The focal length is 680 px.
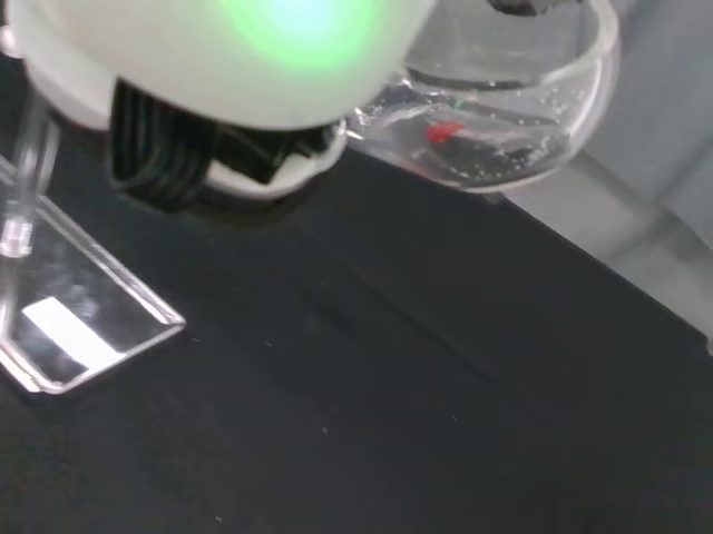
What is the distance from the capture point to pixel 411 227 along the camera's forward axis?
0.650 metres

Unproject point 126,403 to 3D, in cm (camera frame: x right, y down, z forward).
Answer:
(-12.5, 7.3, 36.8)

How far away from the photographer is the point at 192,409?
0.383 metres

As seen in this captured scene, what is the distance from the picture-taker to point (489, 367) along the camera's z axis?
53.1 centimetres

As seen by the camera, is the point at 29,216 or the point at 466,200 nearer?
the point at 29,216

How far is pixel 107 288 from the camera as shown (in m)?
0.424

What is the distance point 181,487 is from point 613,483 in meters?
0.308

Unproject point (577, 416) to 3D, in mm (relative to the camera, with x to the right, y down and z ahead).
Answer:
(169, 116, 531)

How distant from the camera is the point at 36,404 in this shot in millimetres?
346

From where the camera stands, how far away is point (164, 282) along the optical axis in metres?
0.450

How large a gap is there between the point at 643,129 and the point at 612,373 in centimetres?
33.7

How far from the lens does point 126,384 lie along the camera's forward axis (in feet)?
1.237

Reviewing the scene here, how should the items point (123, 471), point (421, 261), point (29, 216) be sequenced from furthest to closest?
point (421, 261), point (29, 216), point (123, 471)

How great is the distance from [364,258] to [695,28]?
45.6 cm

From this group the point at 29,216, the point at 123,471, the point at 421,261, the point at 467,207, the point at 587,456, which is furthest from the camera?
the point at 467,207

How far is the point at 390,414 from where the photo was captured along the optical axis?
1.464 ft

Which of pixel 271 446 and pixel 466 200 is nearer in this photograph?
pixel 271 446

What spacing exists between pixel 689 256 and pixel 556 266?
0.703ft

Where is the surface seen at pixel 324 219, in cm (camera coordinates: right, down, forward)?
(-3.1, -4.2, 59.4)

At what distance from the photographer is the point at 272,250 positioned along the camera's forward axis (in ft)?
1.729

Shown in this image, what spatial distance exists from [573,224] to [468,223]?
20.0cm

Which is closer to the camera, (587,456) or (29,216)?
(29,216)

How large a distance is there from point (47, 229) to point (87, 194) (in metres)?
0.052
